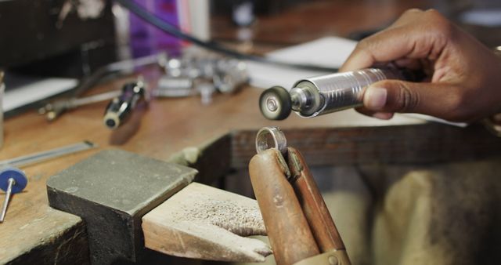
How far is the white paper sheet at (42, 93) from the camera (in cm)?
74.1
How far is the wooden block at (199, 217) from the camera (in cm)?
37.3
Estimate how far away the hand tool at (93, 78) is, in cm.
78.8
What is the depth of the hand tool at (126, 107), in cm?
56.9
